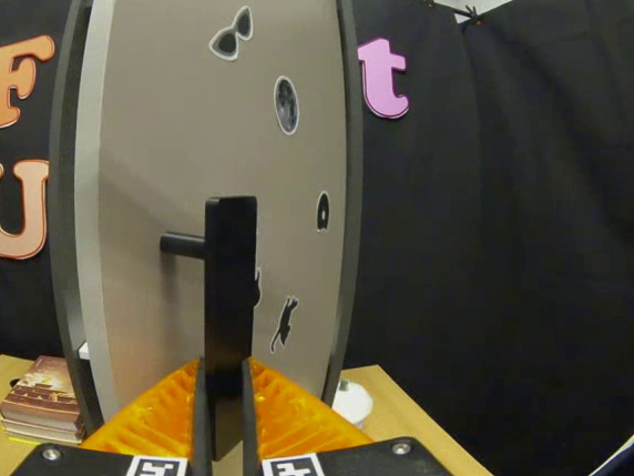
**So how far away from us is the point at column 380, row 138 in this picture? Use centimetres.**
93.5

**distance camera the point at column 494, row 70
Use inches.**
34.1

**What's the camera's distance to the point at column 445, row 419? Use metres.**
0.993

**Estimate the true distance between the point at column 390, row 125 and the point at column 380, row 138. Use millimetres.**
51

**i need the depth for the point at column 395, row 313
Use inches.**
40.7

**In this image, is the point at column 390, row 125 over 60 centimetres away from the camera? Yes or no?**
Yes.

